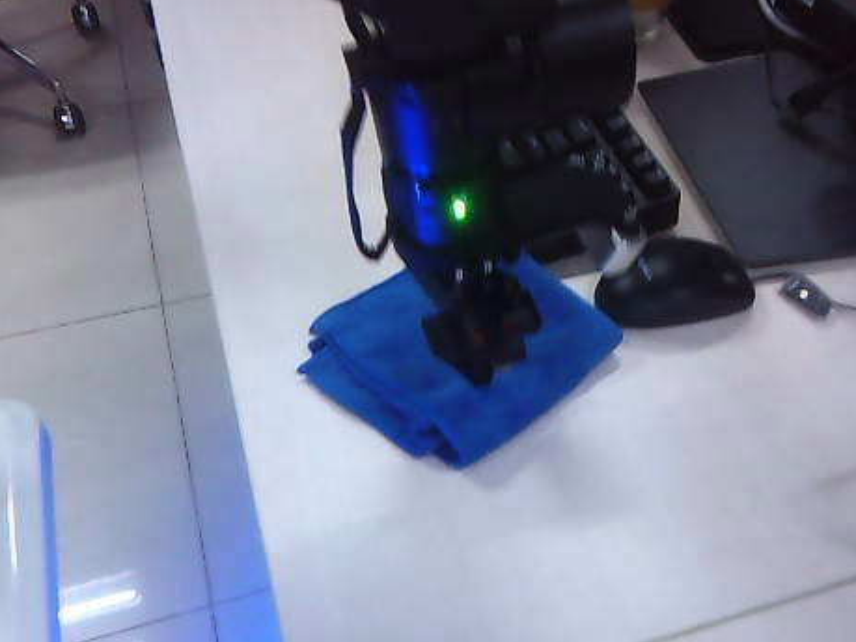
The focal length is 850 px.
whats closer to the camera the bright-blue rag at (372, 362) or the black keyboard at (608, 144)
The bright-blue rag is closer.

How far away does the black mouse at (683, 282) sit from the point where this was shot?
Its depth is about 57 cm.

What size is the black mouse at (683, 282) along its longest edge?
Estimated 11 cm.

